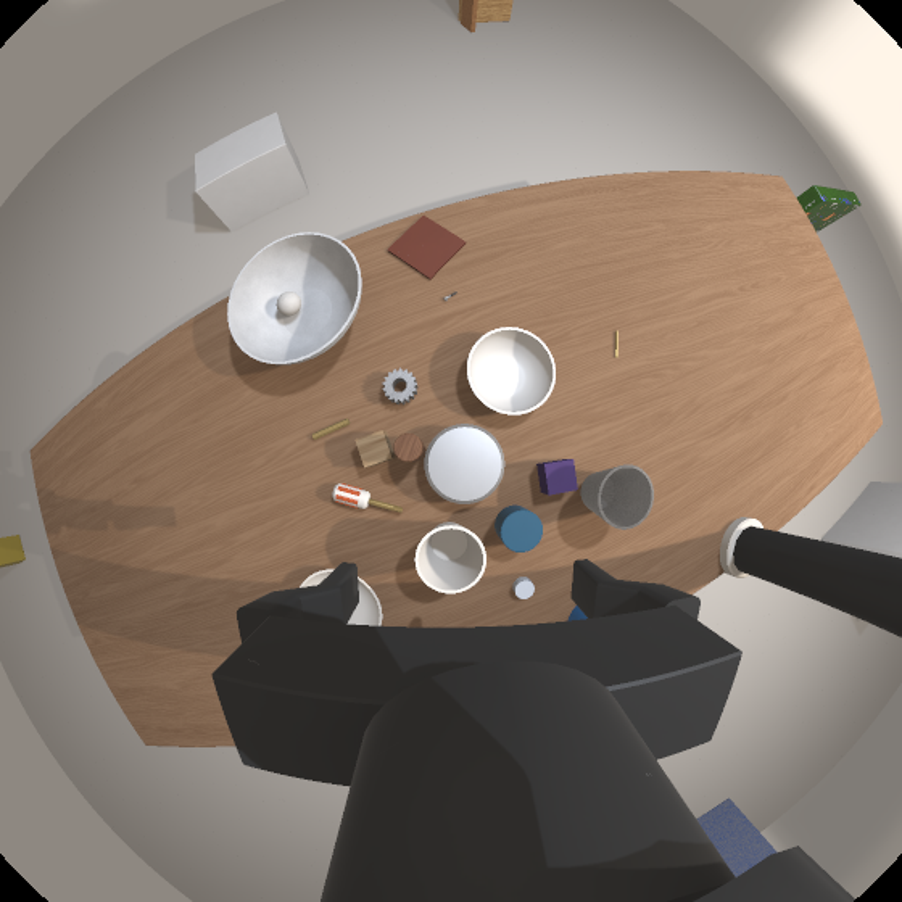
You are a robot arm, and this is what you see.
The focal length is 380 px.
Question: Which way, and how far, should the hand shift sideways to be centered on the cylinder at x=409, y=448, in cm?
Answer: The side-to-side move that centers the gripper on the cylinder at x=409, y=448 is 4.3 centimetres to the left.

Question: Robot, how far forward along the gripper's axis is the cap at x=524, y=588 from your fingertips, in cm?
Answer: Measured along the approach axis, the fingertips are short of the cap at x=524, y=588 by 24.5 centimetres.

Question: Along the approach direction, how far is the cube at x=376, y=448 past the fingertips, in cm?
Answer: Along where the gripper points, the separation between its tips and the cube at x=376, y=448 is 23.4 centimetres.

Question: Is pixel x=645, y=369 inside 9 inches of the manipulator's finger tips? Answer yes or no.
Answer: No

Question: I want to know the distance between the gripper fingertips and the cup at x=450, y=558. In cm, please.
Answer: From the fingertips, the distance to the cup at x=450, y=558 comes to 26.6 centimetres.

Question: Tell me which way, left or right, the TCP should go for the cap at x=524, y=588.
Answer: Horizontally, the cap at x=524, y=588 is offset from the gripper to the right.

